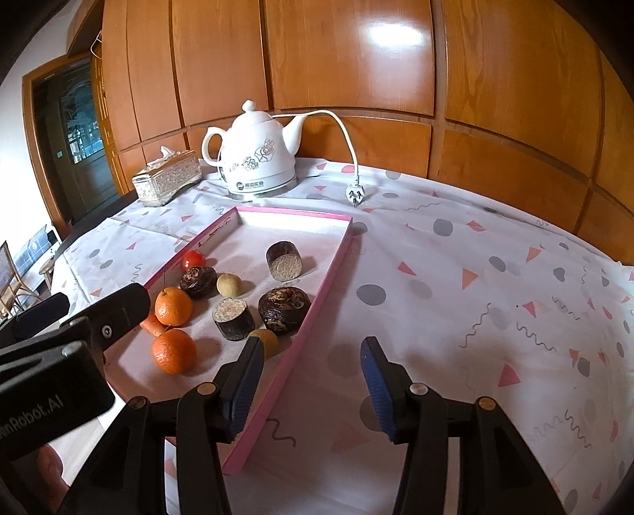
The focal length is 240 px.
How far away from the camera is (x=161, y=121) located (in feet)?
2.135

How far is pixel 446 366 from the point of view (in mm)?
175

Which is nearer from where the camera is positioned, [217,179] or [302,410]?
[302,410]

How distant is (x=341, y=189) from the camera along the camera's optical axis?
0.451 metres

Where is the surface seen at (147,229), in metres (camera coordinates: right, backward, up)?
(-0.337, -0.415, 0.097)

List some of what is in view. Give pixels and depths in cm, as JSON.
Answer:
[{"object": "oranges", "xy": [174, 351], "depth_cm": 16.2}]

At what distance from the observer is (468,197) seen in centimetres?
39.4

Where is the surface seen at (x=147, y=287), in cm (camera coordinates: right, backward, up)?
(-18.5, -23.1, -1.2)

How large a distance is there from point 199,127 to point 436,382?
85.1 centimetres

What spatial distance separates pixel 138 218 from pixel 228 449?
573 millimetres

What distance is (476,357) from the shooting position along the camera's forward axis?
0.178 meters

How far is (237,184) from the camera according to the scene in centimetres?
43.8

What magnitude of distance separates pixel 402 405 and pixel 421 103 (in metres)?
0.497

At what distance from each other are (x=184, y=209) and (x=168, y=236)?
0.118m

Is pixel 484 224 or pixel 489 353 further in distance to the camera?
pixel 484 224

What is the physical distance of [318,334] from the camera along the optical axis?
209mm

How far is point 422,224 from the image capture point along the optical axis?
333mm

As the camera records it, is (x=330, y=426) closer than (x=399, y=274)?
Yes
